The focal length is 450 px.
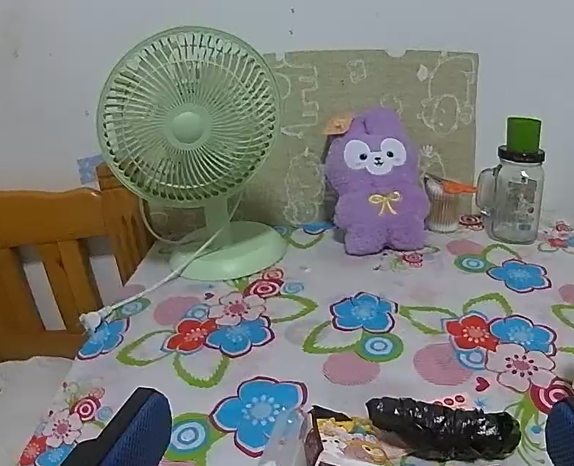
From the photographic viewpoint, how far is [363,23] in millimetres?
645

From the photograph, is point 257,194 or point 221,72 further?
point 257,194

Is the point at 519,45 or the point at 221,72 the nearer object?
the point at 221,72

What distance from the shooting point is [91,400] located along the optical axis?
37.9 cm

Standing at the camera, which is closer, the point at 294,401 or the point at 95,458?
the point at 95,458

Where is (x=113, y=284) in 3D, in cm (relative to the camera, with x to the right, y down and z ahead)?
(-32.7, 9.0, 80.2)

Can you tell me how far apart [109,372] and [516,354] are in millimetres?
409

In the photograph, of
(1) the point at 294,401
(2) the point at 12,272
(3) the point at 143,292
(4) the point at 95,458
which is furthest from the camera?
(2) the point at 12,272

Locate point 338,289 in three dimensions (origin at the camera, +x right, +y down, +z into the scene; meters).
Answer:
(0.062, 0.069, 0.545)

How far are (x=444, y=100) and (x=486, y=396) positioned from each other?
0.51 metres

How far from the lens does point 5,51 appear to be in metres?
0.65

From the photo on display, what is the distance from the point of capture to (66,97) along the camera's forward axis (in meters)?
0.69

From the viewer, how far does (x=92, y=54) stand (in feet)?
2.17

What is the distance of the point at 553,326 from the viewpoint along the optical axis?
1.363 feet

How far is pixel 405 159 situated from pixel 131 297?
425 mm

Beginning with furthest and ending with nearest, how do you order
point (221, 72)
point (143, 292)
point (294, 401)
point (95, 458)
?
point (143, 292) > point (221, 72) > point (294, 401) > point (95, 458)

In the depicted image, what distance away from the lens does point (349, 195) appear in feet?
2.07

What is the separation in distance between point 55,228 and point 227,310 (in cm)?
41.5

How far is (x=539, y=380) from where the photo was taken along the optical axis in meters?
0.34

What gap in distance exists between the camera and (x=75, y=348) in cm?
81.9

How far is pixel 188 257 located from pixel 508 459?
48.2cm

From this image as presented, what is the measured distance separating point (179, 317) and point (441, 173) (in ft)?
1.59

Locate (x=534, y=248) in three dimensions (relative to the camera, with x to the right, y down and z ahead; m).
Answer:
(0.364, 0.019, 0.598)
